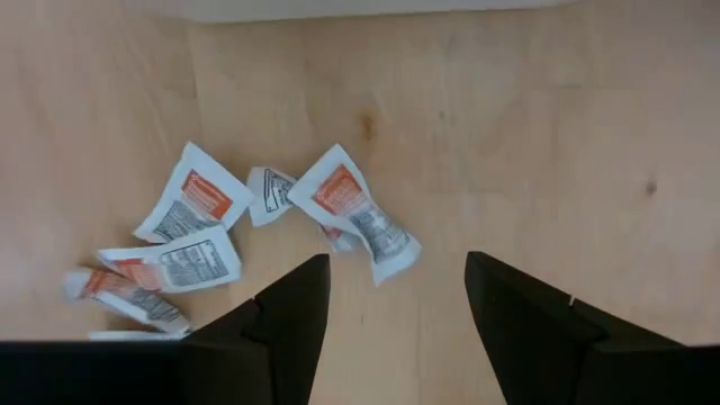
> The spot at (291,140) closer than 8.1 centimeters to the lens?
No
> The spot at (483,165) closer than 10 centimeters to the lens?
No
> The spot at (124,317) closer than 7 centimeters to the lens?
No
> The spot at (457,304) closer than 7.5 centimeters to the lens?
No
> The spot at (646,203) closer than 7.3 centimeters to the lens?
No
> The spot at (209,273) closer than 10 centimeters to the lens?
No
